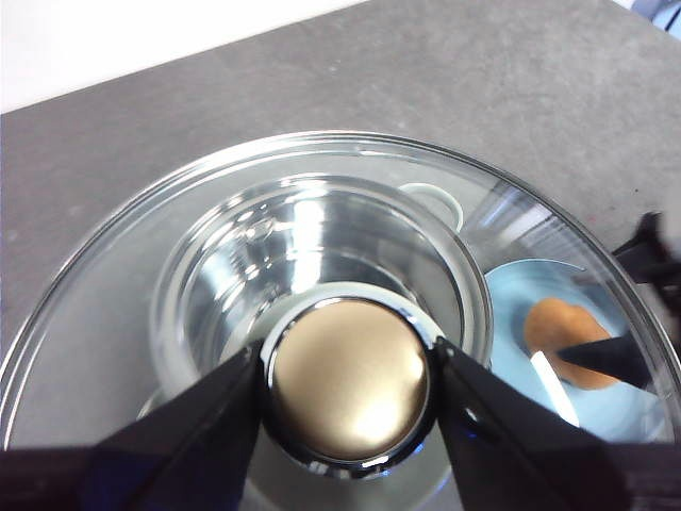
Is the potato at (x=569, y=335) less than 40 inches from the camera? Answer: yes
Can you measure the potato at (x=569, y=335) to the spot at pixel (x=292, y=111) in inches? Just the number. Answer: 17
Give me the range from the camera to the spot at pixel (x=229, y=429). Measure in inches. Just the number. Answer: 4
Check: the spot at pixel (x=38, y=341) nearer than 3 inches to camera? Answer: no
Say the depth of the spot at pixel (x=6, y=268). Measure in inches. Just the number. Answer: 20
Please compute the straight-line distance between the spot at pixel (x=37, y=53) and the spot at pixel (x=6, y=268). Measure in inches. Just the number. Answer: 11
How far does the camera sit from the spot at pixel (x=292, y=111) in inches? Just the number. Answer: 26
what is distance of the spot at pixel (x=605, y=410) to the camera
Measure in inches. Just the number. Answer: 18
